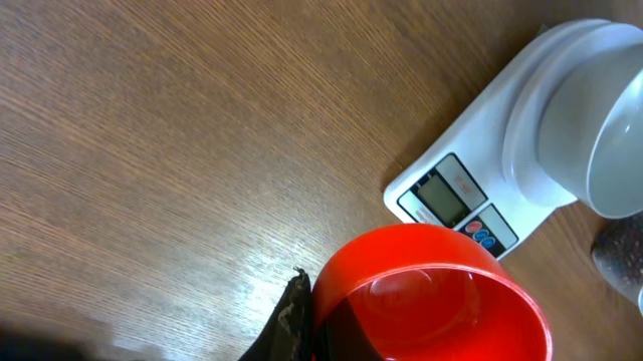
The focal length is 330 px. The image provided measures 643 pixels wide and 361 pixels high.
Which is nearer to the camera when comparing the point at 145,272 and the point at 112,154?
the point at 112,154

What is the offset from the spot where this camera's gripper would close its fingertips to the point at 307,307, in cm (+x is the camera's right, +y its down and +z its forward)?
(-0.2, -0.5, -2.0)

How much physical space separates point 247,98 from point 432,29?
132mm

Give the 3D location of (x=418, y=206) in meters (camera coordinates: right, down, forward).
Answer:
(0.075, 0.019, 0.253)

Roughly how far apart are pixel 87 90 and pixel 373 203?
197mm

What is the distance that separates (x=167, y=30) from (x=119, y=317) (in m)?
0.192

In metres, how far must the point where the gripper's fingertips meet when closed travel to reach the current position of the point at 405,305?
0.027

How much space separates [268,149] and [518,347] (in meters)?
0.166

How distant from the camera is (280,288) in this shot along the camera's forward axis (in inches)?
10.31

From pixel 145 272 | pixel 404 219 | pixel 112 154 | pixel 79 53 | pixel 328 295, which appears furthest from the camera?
pixel 404 219

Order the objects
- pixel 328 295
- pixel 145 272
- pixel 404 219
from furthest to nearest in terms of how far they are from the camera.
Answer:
pixel 404 219, pixel 145 272, pixel 328 295

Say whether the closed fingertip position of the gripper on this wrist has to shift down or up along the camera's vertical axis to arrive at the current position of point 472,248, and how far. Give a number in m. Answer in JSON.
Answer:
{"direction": "up", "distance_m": 0.017}

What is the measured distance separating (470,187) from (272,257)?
0.539 ft

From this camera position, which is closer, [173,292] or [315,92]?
[315,92]

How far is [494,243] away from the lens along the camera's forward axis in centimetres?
29.9

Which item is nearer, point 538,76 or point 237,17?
point 237,17

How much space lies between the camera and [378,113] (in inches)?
9.04

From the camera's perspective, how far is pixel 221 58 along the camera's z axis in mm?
183

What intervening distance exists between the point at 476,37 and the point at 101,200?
0.884 feet

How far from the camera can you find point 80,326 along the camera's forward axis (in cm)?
21.8

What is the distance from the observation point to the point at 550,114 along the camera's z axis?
22.1 centimetres

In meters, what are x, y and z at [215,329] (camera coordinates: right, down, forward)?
(-0.084, 0.118, 0.257)

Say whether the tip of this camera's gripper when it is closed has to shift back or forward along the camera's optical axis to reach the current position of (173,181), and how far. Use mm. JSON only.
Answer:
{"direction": "forward", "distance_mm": 105}

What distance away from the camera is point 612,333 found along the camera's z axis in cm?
52.7

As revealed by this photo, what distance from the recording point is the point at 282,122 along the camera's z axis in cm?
20.9

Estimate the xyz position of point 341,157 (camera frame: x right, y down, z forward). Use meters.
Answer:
(0.014, -0.017, 0.233)

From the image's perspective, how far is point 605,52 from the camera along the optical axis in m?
0.210
